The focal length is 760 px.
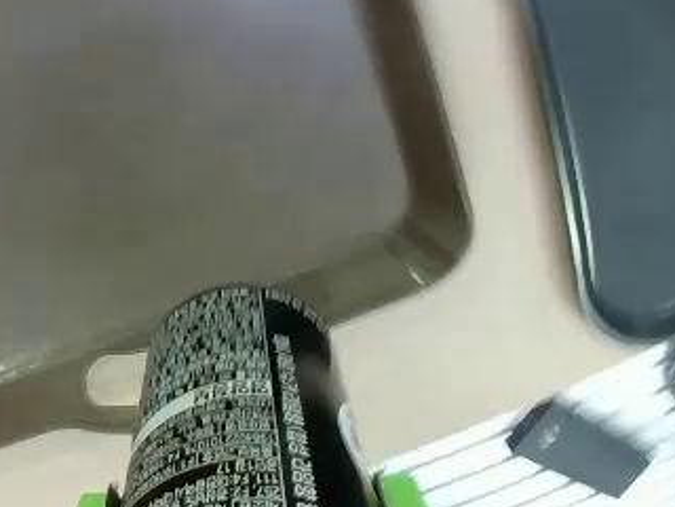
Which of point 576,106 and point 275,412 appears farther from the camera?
point 576,106

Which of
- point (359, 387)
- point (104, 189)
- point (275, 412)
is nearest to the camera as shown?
point (275, 412)

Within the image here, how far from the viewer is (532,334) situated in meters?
0.389

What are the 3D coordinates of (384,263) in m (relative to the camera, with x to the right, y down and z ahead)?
(0.021, 0.004, 0.339)

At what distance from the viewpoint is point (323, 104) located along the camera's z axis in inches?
12.23

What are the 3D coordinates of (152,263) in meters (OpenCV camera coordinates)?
(-0.080, 0.004, 0.323)

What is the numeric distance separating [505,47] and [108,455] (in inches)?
10.79

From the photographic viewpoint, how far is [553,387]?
0.408 m

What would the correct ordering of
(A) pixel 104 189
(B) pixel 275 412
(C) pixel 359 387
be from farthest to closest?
(C) pixel 359 387
(A) pixel 104 189
(B) pixel 275 412

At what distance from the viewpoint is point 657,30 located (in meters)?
0.329

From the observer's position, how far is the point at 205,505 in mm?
109

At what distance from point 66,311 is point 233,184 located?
9.5 cm

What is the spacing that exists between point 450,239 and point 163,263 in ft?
0.409

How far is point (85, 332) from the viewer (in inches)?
13.01

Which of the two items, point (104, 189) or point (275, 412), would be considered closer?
point (275, 412)

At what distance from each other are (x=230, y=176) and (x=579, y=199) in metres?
0.165

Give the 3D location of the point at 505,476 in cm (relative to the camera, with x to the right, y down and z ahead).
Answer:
(15.0, 19.0, 63.4)

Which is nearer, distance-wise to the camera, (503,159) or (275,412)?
(275,412)

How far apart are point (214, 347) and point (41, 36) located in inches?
7.12

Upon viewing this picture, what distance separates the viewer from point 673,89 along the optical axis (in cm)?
34.3

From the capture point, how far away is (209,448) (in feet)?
0.404

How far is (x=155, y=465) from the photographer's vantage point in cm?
12.4

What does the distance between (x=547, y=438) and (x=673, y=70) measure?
361 millimetres
